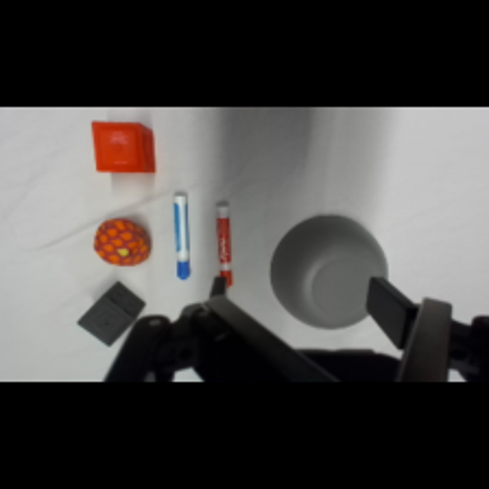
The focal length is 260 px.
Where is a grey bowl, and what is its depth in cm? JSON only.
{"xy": [321, 271], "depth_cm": 35.0}
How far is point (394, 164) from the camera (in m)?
0.382
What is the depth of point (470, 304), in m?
0.441
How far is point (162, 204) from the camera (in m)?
0.377
